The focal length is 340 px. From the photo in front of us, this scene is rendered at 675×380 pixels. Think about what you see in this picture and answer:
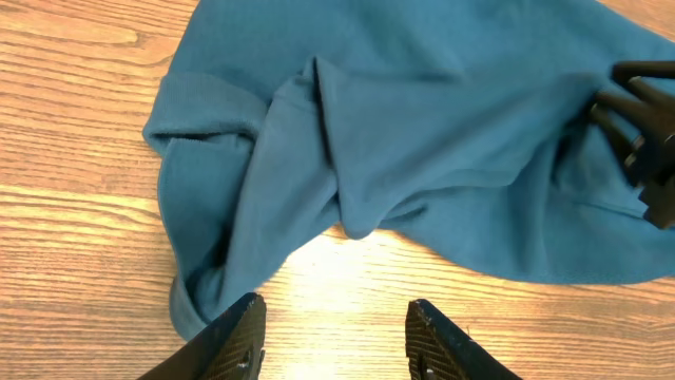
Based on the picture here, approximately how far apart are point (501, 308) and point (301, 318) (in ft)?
0.570

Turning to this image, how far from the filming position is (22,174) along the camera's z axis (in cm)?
22.1

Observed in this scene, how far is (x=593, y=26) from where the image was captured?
1.186 feet

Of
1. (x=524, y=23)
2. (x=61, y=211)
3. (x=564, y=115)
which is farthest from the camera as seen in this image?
(x=524, y=23)

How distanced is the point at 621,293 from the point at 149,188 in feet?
1.407

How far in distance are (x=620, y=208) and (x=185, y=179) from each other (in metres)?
0.372

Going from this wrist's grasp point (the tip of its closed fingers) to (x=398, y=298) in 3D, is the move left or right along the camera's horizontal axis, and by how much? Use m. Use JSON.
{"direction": "right", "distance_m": 0.048}

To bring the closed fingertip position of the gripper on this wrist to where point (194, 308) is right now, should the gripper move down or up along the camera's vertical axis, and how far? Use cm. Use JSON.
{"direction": "down", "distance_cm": 4.1}

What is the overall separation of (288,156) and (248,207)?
0.047 m

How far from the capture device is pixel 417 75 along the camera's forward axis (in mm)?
295

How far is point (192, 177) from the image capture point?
9.25 inches

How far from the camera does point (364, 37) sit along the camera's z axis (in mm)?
293

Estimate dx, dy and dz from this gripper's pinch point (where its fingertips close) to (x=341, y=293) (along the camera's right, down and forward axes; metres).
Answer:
(0.003, 0.045, 0.166)

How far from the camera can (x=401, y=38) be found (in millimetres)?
295

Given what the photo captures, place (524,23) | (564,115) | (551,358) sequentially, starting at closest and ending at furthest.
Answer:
(564,115) < (551,358) < (524,23)

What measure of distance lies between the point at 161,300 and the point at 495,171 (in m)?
0.274

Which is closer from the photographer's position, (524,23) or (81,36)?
(81,36)

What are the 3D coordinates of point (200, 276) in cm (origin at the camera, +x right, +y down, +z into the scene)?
(-9.1, 5.6, 22.5)

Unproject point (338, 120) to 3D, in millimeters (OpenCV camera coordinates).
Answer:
(-1, -53, 262)

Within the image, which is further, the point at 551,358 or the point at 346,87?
the point at 551,358

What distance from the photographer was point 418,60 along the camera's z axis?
0.973 ft

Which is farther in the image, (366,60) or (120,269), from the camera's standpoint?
(366,60)

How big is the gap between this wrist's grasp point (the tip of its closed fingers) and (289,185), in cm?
15.8

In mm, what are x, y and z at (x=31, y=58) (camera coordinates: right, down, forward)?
(-209, -90, 231)

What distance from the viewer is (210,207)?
23.6cm

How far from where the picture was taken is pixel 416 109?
0.925 ft

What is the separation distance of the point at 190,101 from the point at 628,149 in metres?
0.308
